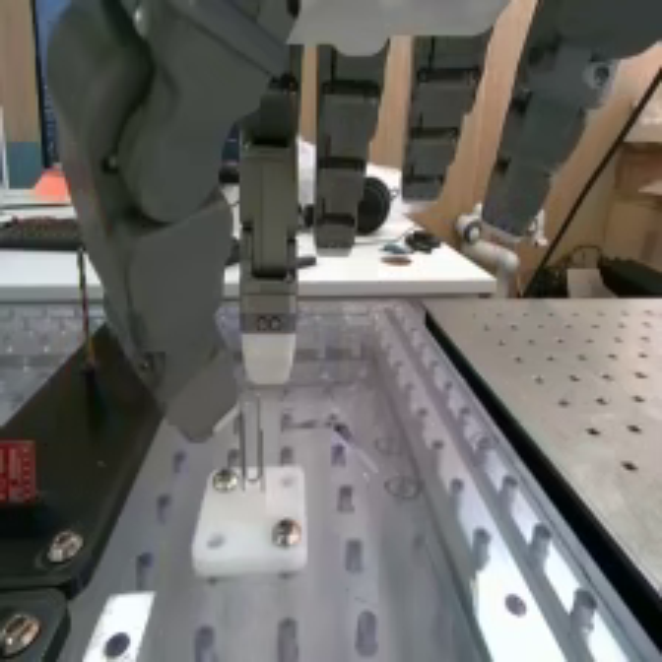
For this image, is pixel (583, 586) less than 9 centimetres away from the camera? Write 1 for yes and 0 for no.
0
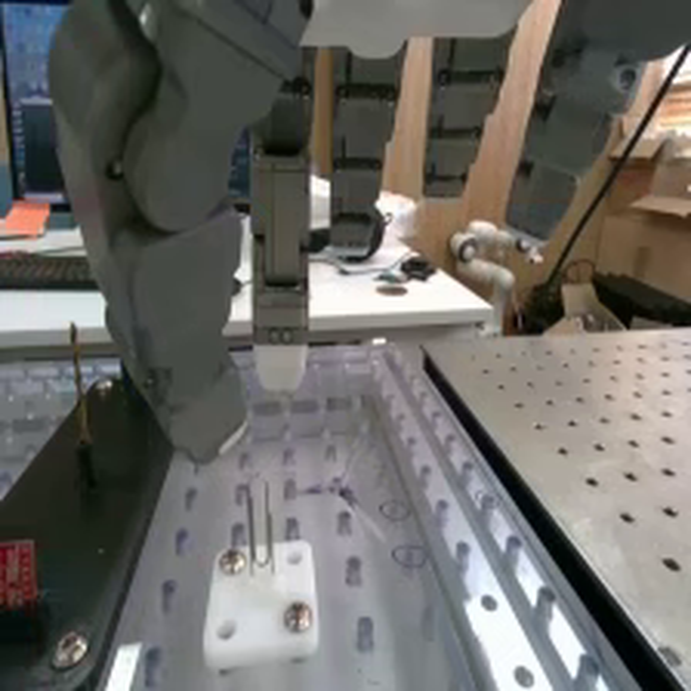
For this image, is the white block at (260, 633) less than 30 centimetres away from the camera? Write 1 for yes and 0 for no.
1
